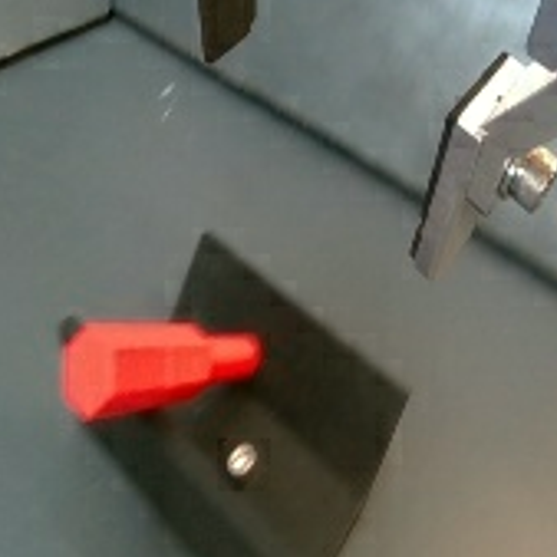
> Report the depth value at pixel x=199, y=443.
approximately 9.2 inches
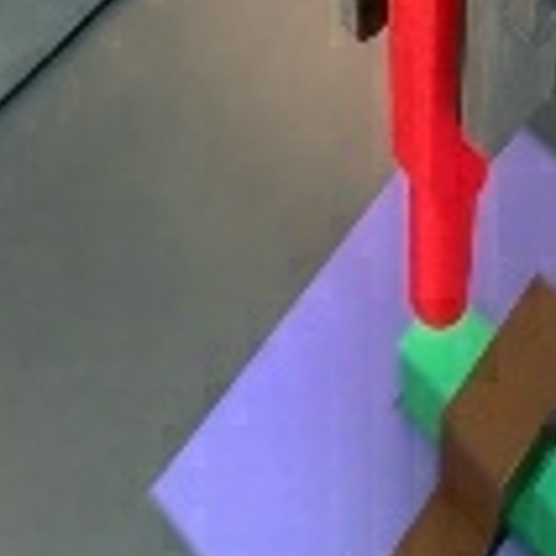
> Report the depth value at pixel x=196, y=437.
approximately 15.6 inches
